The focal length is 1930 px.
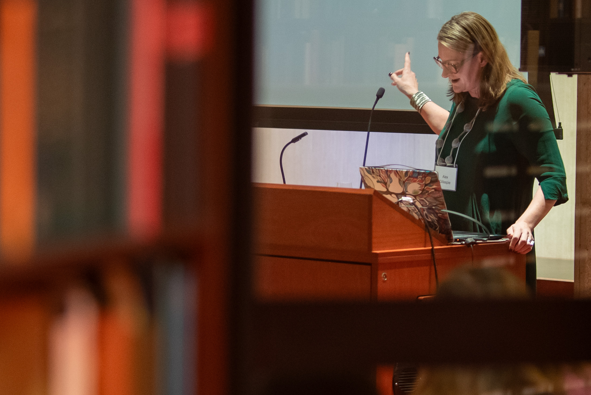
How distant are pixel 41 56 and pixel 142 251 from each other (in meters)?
0.37

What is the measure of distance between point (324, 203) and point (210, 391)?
2.03m

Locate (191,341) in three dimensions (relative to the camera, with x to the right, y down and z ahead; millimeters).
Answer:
(-144, 198, 2658)

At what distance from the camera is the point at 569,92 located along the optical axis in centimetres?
444

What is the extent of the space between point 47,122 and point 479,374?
7.37ft

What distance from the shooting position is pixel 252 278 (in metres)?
3.36

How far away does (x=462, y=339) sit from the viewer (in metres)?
3.49

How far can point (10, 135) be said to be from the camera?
2089mm

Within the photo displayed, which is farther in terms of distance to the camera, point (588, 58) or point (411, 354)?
point (588, 58)

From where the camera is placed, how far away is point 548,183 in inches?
177

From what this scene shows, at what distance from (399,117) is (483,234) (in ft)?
1.12

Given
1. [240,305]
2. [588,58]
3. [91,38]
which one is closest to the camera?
[91,38]

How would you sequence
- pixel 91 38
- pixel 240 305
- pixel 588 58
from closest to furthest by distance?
1. pixel 91 38
2. pixel 240 305
3. pixel 588 58

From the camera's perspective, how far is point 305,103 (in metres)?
4.53

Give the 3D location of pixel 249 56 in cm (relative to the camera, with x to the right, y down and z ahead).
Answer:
(-8, -24, 331)

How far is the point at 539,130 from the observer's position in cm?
444

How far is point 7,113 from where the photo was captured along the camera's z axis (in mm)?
2083

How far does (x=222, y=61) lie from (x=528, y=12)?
5.78 ft

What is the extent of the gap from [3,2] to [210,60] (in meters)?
0.61

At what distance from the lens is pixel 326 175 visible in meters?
4.69

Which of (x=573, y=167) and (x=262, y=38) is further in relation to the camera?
(x=573, y=167)

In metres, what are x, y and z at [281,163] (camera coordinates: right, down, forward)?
(-0.03, -0.08, 4.54)

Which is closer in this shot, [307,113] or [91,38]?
[91,38]
